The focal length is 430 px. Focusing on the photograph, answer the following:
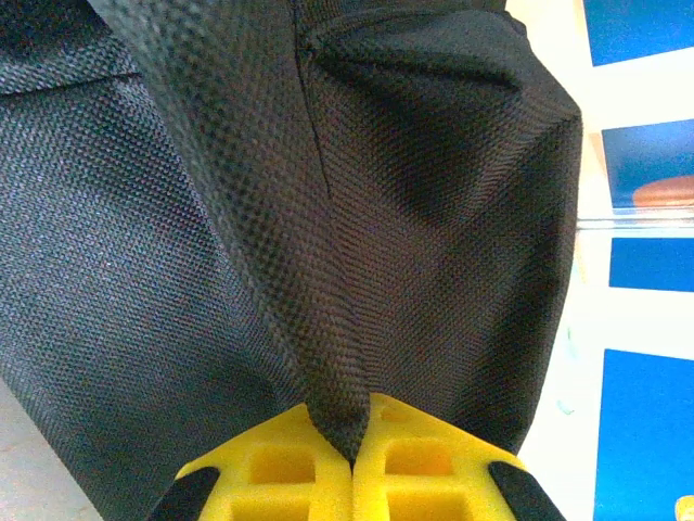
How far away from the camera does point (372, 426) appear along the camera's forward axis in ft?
0.251

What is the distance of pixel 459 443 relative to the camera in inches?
2.73

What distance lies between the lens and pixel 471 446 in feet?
0.226

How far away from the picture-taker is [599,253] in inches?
31.63

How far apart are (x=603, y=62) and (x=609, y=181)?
0.280m

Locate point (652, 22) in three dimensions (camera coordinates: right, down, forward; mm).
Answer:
(303, -236, 420)

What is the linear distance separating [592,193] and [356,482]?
81.8cm

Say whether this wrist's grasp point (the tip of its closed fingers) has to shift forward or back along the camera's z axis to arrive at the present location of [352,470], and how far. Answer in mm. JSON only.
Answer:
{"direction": "back", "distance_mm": 30}

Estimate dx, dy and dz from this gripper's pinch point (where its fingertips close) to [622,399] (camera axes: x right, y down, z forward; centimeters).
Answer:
(46.3, 20.1, 61.8)

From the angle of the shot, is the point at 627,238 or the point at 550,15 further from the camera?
the point at 627,238

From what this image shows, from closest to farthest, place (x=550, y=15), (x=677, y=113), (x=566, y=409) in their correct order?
1. (x=550, y=15)
2. (x=677, y=113)
3. (x=566, y=409)

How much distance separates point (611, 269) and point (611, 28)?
0.484 m

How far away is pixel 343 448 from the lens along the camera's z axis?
2.66 inches

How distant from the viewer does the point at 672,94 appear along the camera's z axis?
500mm

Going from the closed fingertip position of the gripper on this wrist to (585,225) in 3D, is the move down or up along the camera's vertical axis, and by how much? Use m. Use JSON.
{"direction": "up", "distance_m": 0.102}

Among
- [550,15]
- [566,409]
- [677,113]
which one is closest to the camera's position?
[550,15]

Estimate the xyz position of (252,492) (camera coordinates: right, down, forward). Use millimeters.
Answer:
(-13, 32, 58)

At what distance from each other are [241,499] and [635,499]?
837 millimetres

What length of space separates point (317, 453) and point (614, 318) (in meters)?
0.844

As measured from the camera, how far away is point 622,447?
69.0 centimetres

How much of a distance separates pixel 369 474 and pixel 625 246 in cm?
88.7

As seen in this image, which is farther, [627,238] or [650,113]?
[627,238]

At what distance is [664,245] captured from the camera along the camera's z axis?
2.463 feet

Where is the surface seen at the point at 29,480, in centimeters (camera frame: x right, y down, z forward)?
(-11.9, 8.2, 15.8)

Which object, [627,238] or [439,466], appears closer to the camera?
[439,466]

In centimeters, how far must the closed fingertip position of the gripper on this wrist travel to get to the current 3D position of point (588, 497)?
80.0

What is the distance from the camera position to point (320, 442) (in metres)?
0.071
